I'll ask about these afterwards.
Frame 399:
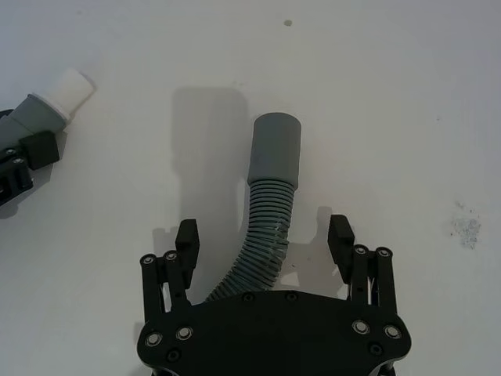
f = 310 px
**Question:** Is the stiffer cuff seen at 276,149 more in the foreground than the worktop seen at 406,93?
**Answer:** Yes.

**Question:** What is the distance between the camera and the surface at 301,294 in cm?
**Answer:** Around 11.6 centimetres.

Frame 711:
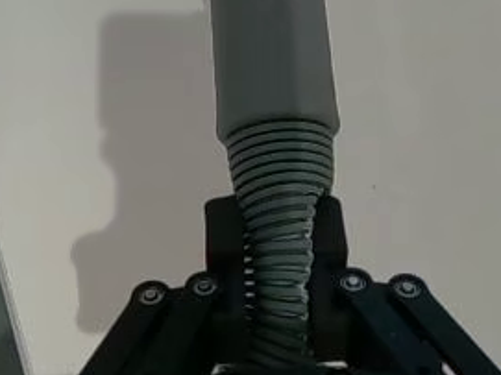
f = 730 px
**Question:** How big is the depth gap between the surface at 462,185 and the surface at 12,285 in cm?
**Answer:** Looks like 6.0 centimetres.

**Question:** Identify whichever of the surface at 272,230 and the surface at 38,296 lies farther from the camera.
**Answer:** The farther one is the surface at 38,296.

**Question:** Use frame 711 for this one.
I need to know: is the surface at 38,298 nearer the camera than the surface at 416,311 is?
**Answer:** No.

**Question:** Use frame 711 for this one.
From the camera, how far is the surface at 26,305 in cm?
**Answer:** That's 28.9 centimetres.

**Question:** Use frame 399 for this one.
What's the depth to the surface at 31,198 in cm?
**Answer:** Roughly 20.1 centimetres.

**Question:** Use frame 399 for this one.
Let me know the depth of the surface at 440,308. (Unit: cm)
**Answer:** Around 17.7 centimetres.

